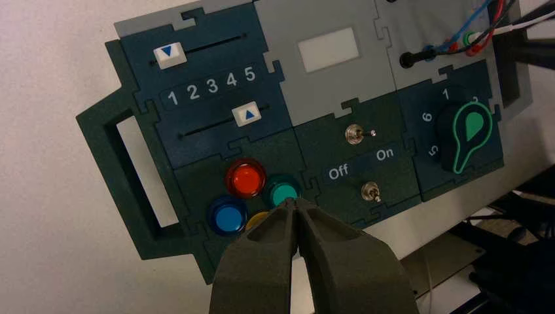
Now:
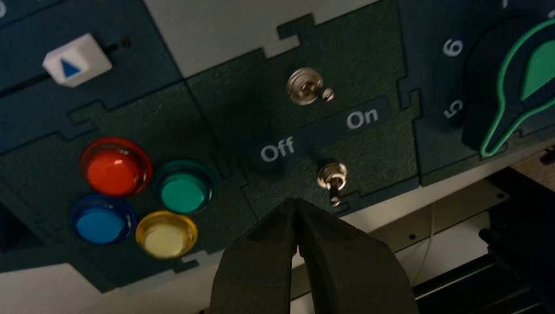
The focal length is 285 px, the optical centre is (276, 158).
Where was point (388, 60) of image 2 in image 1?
[395, 122]
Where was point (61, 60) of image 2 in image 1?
[247, 111]
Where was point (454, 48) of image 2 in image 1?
[428, 117]
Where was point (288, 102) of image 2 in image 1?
[345, 142]
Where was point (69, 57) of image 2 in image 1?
[250, 110]
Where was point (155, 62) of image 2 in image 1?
[280, 117]
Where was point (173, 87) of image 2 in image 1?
[287, 131]
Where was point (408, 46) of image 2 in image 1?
[404, 115]
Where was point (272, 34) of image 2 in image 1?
[338, 106]
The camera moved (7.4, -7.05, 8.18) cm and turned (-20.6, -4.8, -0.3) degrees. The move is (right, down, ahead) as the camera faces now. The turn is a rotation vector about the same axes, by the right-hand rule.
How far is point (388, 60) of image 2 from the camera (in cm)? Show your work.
In image 1: (395, 122)
Lens distortion: small
Corrected for the turn = (395, 122) rotated by (20.6, 4.8, 0.3) degrees = (442, 4)
Parallax in y = 4 - 60 = -56 px
Pixels from centre = 4 - 158 = -154 px
Depth = (focal length × move down - pixels from centre × move ahead) / parallax = (285 × (-7.05) - (-154) × 8.18) / (-56) = (-2009.25 - (-1259.72)) / (-56) = -749.53 / (-56) = 13.4 cm
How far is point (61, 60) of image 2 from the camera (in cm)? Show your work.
In image 1: (247, 111)
Lens distortion: small
Corrected for the turn = (247, 111) rotated by (20.6, 4.8, 0.3) degrees = (269, -6)
Parallax in x = 269 - 61 = 208 px
Pixels from centre = 269 - 276 = -7 px
Depth = (focal length × move right - pixels from centre × move ahead) / parallax = (285 × 7.4 - (-7) × 8.18) / 208 = (2109 - (-57.26)) / 208 = 2166.26 / 208 = 10.4 cm
